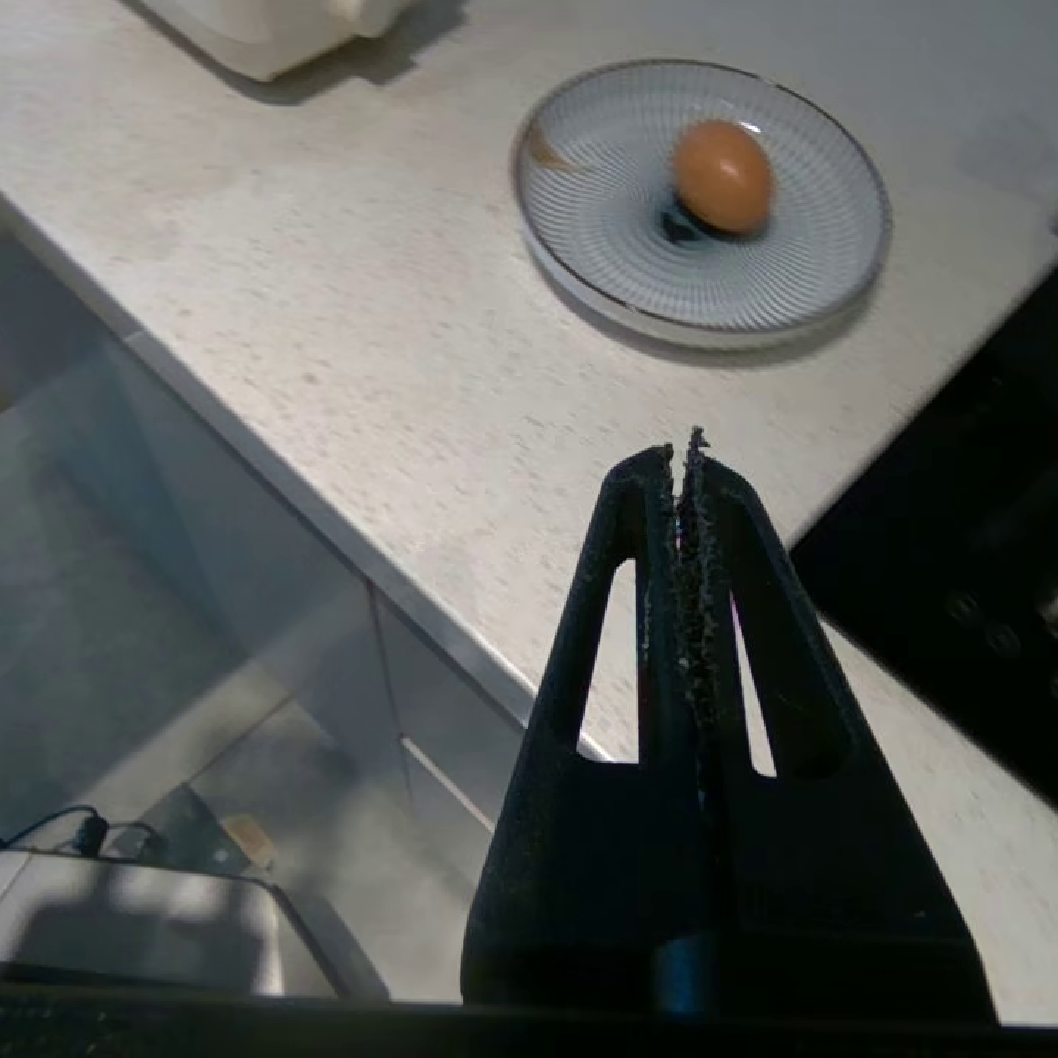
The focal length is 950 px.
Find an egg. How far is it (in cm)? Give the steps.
Position in the image: (719, 171)
Endpoints: (722, 121), (722, 231)
Span in pixels = 231 - 121 = 110 px
Real span: about 5.1 cm
Depth = focal length * real span / span in pixels = 950 * 5.1 / 110 = 44.0 cm
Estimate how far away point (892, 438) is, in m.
0.424
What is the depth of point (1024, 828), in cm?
34.7
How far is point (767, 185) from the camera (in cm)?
44.7
